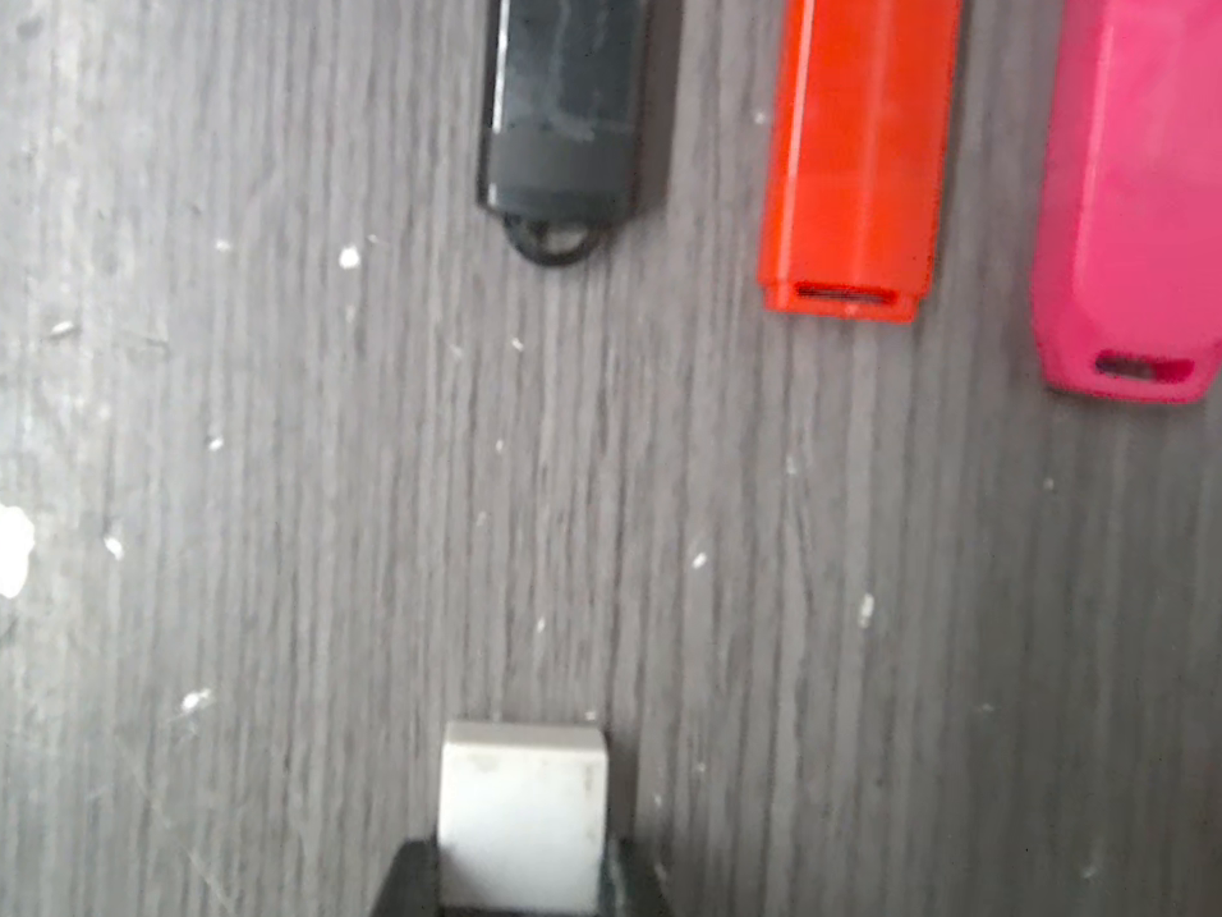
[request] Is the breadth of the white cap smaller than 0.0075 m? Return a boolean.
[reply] false
